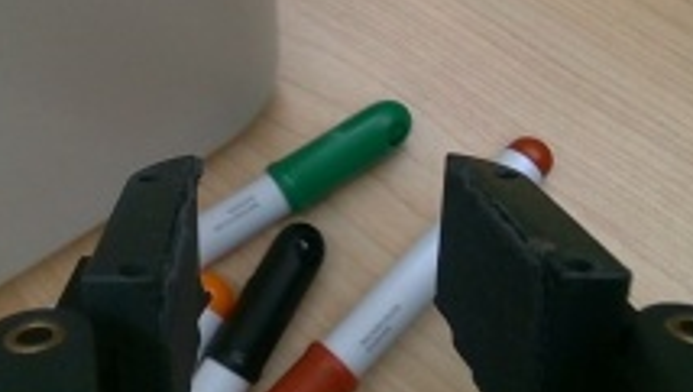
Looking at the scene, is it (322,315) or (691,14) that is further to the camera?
(691,14)

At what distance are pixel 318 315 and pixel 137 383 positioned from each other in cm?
13.8

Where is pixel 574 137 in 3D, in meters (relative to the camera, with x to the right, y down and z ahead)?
(0.071, -0.019, 0.229)

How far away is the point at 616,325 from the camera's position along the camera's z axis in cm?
7.5

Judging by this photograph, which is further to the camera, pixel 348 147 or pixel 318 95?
pixel 318 95

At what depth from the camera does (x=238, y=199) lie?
0.670 feet

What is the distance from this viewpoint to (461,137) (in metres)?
0.229

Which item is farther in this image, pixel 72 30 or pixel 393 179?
pixel 393 179

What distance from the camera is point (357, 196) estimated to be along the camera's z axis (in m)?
0.221

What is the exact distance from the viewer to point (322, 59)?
0.236m

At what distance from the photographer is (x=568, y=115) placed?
0.762 ft

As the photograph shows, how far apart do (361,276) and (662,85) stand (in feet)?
0.378

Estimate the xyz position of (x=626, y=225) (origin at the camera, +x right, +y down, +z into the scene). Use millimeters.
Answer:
(82, 8, 221)

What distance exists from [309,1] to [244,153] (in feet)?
0.199

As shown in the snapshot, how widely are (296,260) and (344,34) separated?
85 mm

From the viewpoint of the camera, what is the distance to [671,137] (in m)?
0.230

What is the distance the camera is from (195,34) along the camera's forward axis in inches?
6.08
